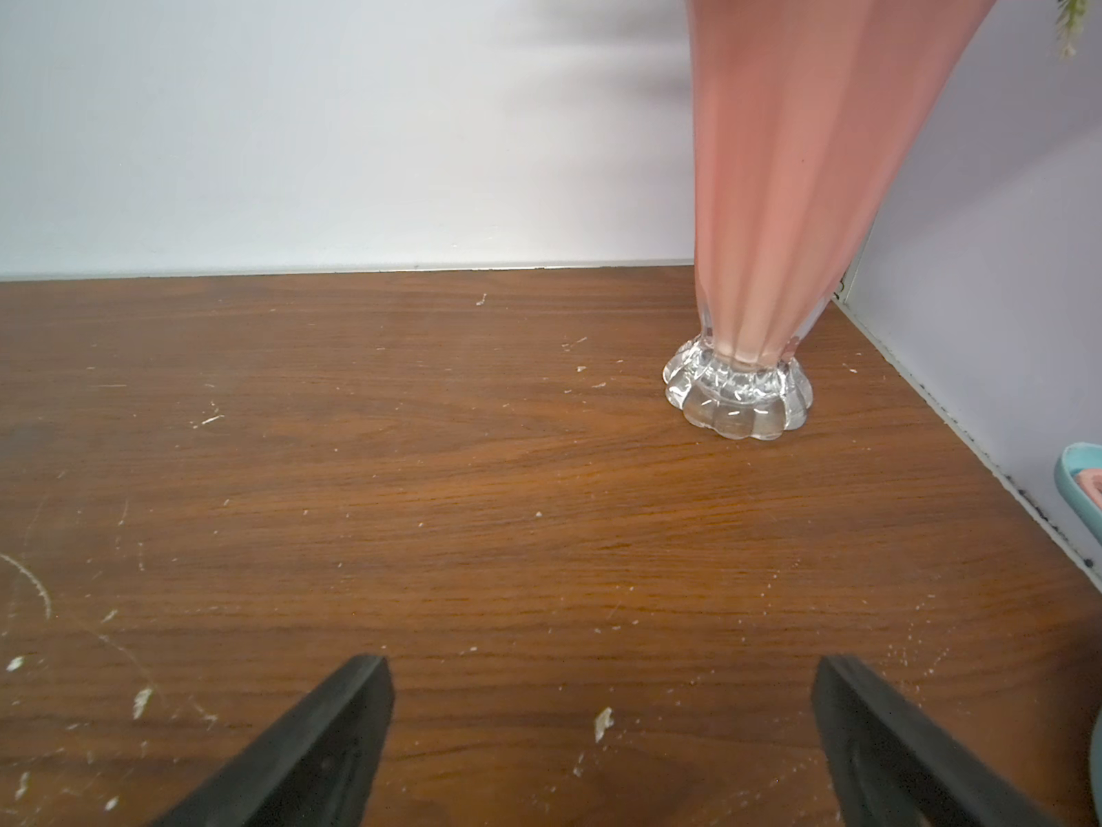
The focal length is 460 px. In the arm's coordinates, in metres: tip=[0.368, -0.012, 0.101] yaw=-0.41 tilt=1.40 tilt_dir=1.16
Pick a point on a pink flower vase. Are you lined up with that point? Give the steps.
Pink flower vase: at (819, 78)
Going straight down, the gripper lands at: (584, 824)
Error right in the picture ≈ 0.082 m
Error up in the picture ≈ 0.152 m
Picture right, in the arm's axes = (cos(yaw), sin(yaw)) = (cos(-0.41), sin(-0.41)) = (0.917, -0.399)
Picture up, in the arm's axes = (-sin(yaw), cos(yaw)) = (0.399, 0.917)
Move = error right × picture right + error up × picture up = 0.082 × (0.917, -0.399) + 0.152 × (0.399, 0.917) = (0.136, 0.107) m
New position = tip + move = (0.368, -0.012) + (0.136, 0.107) = (0.504, 0.095) m
Distance to move = √(0.136² + 0.107²) = 0.173 m
Lined up (within 0.02 m)? 0.173 ≥ 0.02, so no
